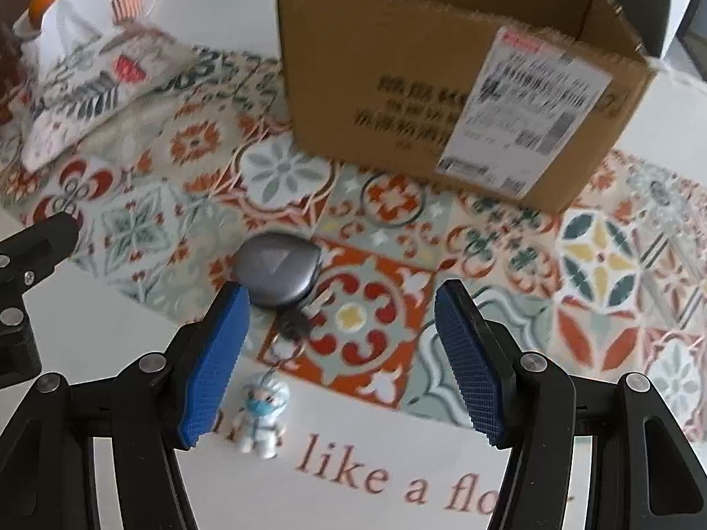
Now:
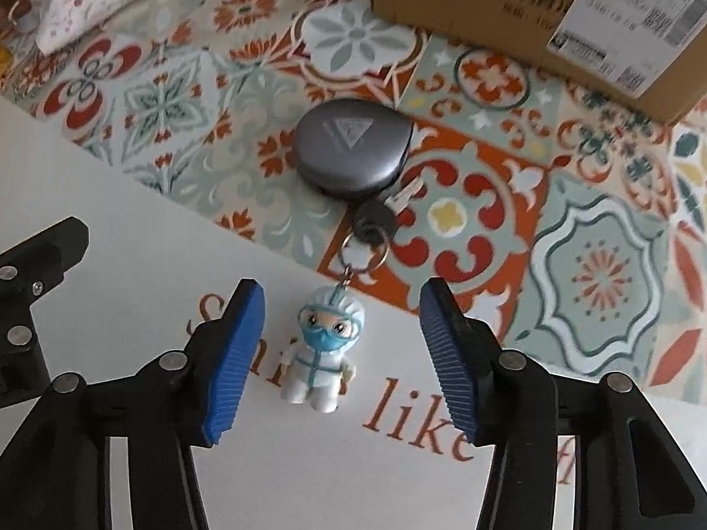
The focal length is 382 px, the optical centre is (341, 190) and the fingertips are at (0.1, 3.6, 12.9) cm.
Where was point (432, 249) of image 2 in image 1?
[339, 342]
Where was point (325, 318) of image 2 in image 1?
[259, 393]
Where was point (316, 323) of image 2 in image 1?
[253, 397]
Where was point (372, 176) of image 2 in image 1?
[289, 294]
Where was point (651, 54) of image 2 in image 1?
[526, 163]
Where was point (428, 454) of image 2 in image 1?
[346, 488]
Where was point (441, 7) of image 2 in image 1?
[348, 144]
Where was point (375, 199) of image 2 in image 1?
[294, 308]
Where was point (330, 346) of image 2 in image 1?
[264, 412]
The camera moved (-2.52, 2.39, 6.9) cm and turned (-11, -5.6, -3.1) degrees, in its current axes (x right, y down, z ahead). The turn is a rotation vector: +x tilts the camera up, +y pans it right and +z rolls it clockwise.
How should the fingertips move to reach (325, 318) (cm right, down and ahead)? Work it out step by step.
Match in image 1: (259, 393)
Lens distortion: too large to triangulate
Depth ~ 14.8 cm
Right of the camera ~ -0.6 cm
Down from the camera ~ 5.2 cm
Offset = (right, down, depth) - fingertips = (-0.6, 5.2, 14.8) - (0.1, 3.6, 12.9) = (-0.7, 1.6, 1.9) cm
Would the fingertips close on that exact spot? no
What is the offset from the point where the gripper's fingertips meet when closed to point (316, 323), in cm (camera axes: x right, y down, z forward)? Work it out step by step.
Match in image 1: (253, 397)
Lens distortion: too large to triangulate
Depth ~ 14.7 cm
Right of the camera ~ -1.0 cm
Down from the camera ~ 5.4 cm
Offset = (right, down, depth) - fingertips = (-1.0, 5.4, 14.7) - (0.1, 3.6, 12.9) = (-1.1, 1.8, 1.8) cm
Would the fingertips close on that exact spot? no
